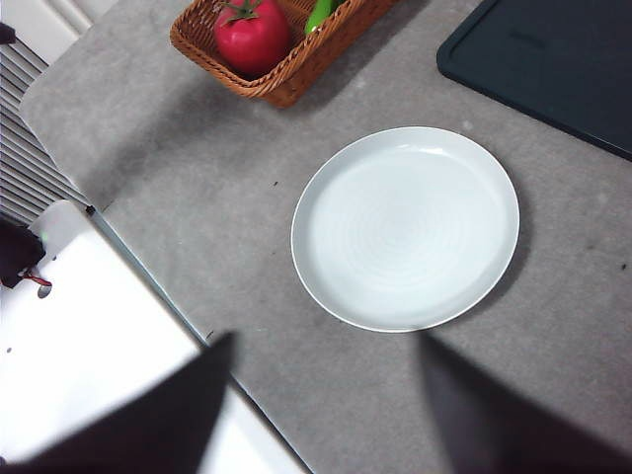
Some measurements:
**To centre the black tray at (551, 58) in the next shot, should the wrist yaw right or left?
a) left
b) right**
b) right

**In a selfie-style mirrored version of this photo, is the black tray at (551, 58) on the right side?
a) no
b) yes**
a) no

